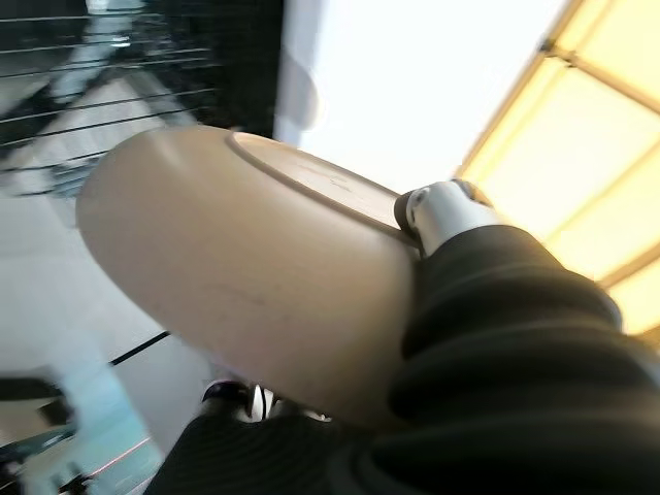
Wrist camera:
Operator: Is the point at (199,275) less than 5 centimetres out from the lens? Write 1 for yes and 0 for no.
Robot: 0
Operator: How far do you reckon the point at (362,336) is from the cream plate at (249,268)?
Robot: 3.1 centimetres
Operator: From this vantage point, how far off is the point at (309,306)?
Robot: 7.4 centimetres
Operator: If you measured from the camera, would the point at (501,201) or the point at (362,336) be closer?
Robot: the point at (362,336)
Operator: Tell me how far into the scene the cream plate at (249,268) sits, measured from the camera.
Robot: 7.6 centimetres
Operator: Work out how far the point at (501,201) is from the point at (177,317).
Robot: 84.7 centimetres
